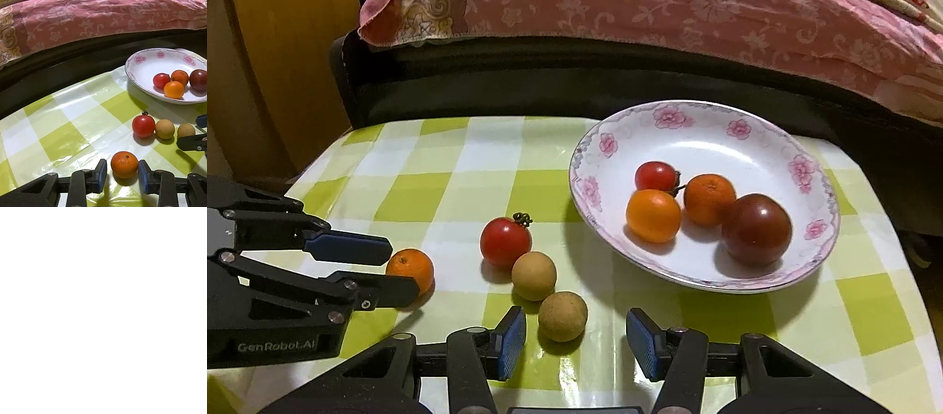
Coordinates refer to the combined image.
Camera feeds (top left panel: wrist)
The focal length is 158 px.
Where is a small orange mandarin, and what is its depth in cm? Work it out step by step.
Location: (124, 164)
Edges: (120, 178), (127, 151)
Size in the image = √((127 - 120)² + (178 - 151)²) = 28 px
Real size ≈ 2.7 cm
Distance from the camera = focal length × real size / size in the image = 158 × 2.7 / 28 = 15.2 cm
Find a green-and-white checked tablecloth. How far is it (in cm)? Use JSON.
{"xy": [53, 128], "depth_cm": 21.7}
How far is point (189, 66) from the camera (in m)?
0.306
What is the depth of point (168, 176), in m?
0.095
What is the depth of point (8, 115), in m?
0.233
